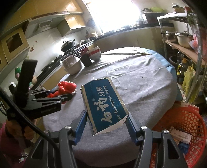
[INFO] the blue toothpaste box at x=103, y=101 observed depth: 11.5 cm
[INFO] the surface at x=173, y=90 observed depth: 17.7 cm
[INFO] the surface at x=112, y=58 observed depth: 55.1 cm
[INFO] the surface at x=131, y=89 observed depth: 26.2 cm
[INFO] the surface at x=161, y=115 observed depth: 16.0 cm
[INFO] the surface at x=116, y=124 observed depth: 9.7 cm
